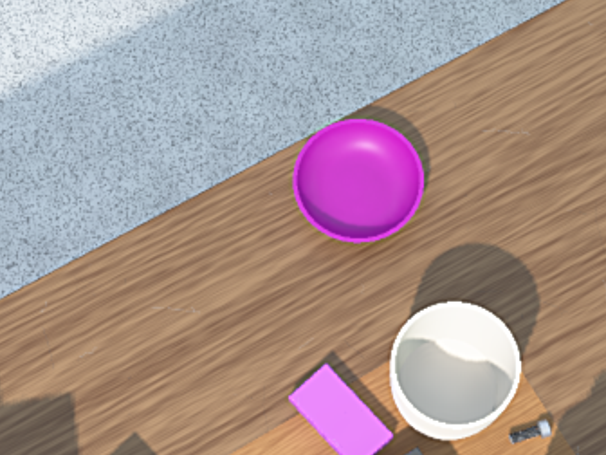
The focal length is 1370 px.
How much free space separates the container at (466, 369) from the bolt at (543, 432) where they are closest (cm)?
1.6
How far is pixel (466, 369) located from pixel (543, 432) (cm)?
7.0
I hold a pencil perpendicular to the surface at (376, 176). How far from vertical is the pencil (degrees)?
1
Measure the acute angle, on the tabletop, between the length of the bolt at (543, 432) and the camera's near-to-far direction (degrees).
77
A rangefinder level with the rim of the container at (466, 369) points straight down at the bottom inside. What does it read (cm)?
7.2
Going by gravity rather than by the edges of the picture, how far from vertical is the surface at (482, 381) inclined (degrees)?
90
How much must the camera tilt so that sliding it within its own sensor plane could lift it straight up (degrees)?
72
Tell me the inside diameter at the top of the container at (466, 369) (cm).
8.0
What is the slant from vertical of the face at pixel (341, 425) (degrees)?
90
